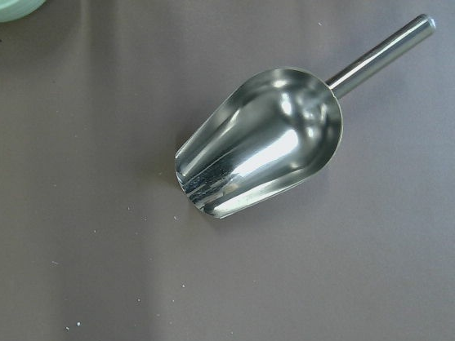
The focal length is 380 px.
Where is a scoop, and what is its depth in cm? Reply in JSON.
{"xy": [259, 143], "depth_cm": 32.5}
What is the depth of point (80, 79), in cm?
35.4
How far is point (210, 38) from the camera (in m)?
0.35
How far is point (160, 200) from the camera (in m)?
0.35
